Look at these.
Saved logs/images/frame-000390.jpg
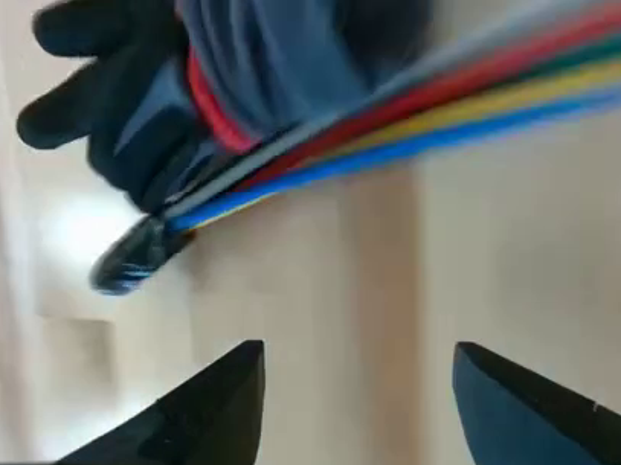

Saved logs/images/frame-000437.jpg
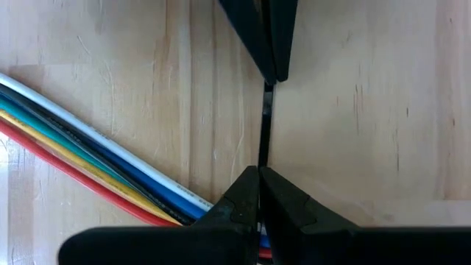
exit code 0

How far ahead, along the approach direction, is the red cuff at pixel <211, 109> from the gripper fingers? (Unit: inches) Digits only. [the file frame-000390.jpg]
1.7
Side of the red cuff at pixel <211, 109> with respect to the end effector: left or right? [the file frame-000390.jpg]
left
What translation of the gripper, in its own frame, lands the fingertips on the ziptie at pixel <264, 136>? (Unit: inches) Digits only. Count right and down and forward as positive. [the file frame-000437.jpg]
0.1, -0.6, 0.4
